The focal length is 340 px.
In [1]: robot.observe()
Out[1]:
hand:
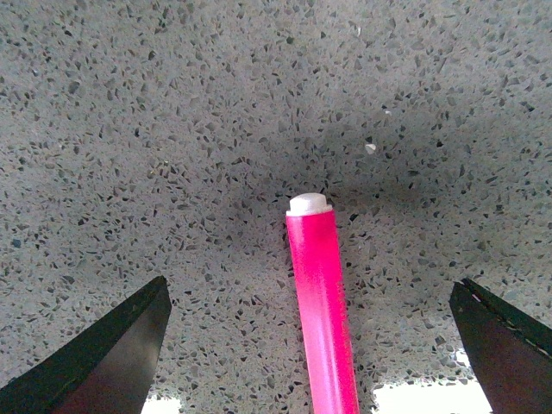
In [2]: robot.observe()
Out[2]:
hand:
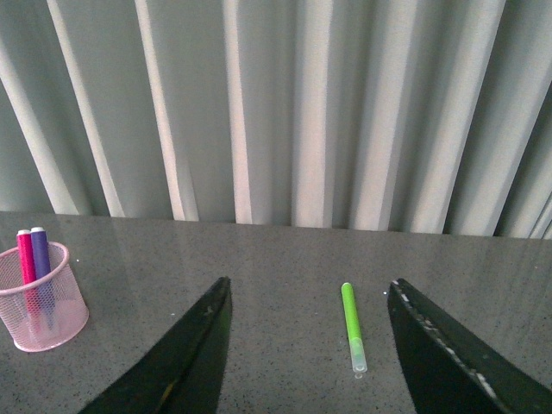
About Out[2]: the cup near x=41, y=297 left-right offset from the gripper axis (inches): left: 10
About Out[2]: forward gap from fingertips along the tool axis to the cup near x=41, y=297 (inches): 8
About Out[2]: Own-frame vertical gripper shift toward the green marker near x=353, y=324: down
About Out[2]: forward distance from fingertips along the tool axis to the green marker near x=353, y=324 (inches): 9
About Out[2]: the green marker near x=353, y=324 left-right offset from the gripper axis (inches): right: 3
